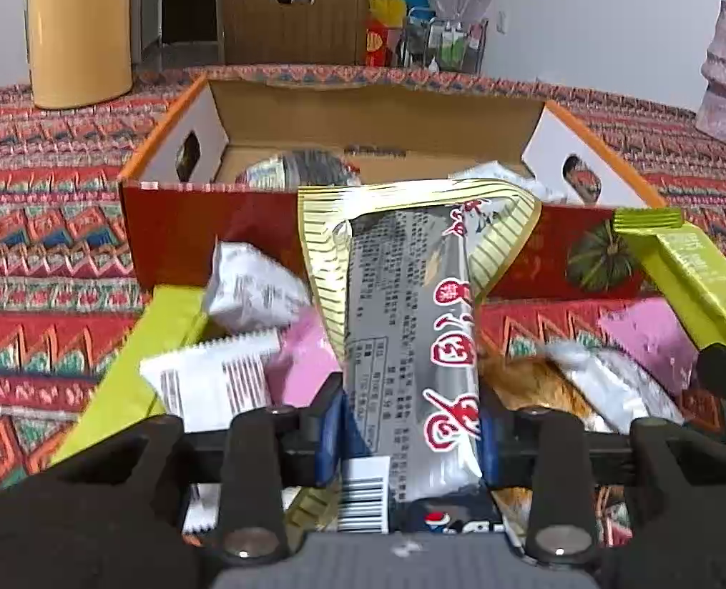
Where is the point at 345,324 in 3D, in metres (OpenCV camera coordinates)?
(-0.005, 0.008, 0.146)

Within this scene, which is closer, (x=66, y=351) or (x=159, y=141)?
(x=66, y=351)

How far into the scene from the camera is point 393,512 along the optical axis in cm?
10.9

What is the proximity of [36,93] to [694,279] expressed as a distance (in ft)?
2.343

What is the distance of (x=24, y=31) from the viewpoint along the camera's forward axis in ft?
6.995

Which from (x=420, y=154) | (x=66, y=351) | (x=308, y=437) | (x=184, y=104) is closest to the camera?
(x=308, y=437)

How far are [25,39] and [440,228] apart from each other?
298.8cm

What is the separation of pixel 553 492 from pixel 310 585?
0.039 meters

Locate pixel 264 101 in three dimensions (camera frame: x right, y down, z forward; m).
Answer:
(-0.091, -0.171, 0.453)

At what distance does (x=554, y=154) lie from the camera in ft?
1.457

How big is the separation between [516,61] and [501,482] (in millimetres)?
1956

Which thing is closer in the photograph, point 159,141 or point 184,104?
point 159,141

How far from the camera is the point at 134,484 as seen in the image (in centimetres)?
7.5

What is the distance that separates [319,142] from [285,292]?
26.0cm

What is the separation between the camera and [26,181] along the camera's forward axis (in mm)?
402

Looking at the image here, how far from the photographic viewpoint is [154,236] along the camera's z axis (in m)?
0.277

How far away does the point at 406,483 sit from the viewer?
11.3 centimetres

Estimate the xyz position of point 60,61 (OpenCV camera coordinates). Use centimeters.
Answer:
(-37.4, -27.2, 52.9)

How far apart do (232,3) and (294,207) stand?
1053 mm

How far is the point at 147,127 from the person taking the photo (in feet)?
1.677

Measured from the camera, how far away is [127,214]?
0.879ft

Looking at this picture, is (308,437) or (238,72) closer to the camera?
(308,437)

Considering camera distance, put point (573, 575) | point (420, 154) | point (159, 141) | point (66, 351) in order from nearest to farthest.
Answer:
1. point (573, 575)
2. point (66, 351)
3. point (159, 141)
4. point (420, 154)
